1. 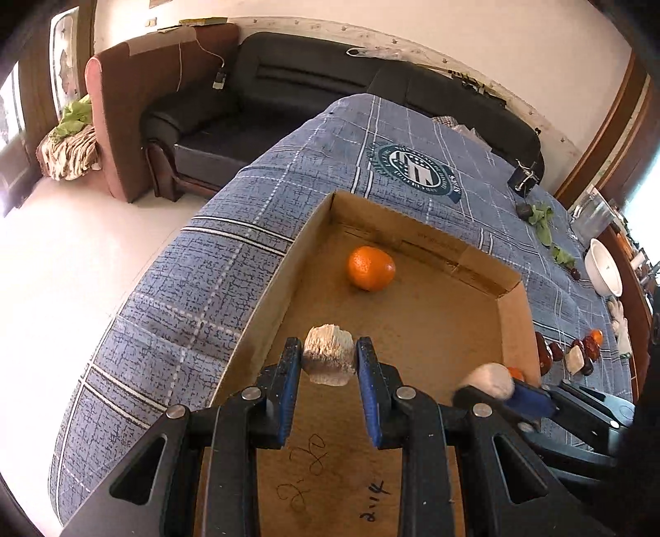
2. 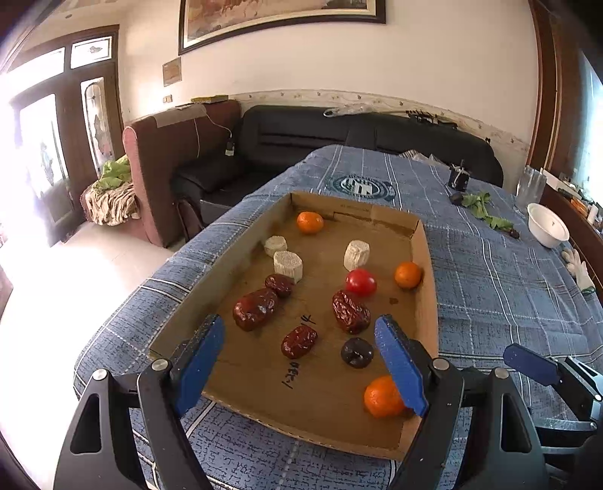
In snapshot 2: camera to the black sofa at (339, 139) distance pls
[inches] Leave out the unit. 51.3
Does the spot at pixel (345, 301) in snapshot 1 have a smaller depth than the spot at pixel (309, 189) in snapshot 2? yep
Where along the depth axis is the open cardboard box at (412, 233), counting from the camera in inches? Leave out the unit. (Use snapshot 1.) 8.1
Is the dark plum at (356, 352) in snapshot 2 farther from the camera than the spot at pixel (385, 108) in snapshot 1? nope
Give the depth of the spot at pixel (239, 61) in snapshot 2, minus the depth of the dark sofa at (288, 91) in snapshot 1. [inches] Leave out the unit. 13.4
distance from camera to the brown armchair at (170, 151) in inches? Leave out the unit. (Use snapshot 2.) 46.5
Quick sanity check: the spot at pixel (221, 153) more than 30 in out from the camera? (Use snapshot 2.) yep
